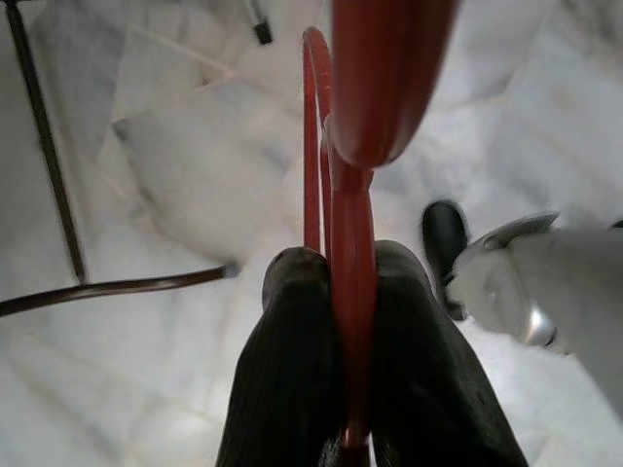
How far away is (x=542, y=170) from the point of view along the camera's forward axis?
0.606m

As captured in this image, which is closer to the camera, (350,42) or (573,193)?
(350,42)

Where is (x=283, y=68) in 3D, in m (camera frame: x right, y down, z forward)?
(-0.054, -0.262, 0.638)

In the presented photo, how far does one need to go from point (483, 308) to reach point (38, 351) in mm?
874

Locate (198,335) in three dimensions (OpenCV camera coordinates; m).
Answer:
(-0.211, 0.182, 0.701)

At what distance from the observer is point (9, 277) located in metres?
0.803

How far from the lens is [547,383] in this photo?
2.052ft

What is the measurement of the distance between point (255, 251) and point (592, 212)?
0.528 meters

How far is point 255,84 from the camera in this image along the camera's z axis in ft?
2.121

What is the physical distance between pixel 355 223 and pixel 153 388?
79.0 centimetres

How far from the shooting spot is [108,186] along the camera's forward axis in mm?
705

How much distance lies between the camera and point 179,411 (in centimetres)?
72.6

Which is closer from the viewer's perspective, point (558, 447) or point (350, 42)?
point (350, 42)

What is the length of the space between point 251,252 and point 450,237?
321mm

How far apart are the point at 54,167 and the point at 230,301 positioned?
1.087 feet

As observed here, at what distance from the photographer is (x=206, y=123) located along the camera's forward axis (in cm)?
66.4

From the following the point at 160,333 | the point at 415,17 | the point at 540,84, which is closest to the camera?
the point at 415,17

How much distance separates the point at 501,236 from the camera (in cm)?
32.0

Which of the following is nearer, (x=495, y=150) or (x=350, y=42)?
(x=350, y=42)

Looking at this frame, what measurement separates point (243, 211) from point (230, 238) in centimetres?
5.2

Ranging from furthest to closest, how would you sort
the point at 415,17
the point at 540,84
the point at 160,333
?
the point at 160,333 > the point at 540,84 > the point at 415,17

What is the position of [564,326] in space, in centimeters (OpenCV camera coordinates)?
(14.3, 5.5, 23.0)

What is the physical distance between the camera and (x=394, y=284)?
70mm
